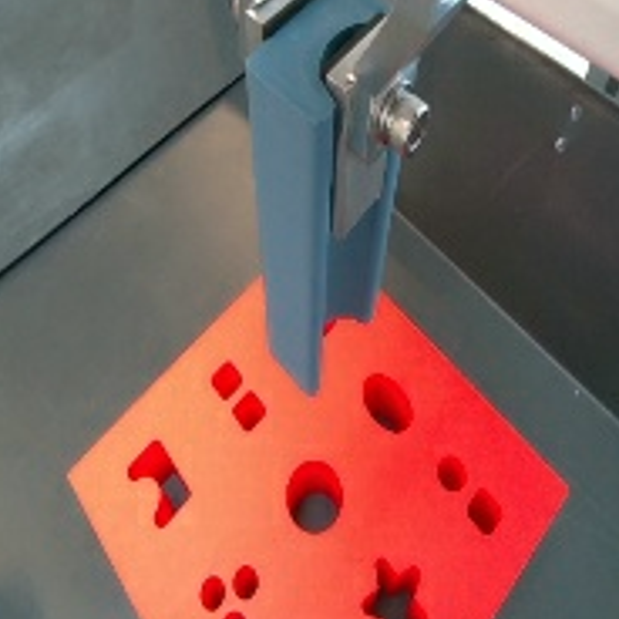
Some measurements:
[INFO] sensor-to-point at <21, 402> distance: 422 mm.
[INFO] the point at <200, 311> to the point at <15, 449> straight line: 166 mm.
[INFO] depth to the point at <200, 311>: 453 mm.
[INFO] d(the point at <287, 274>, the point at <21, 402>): 354 mm.
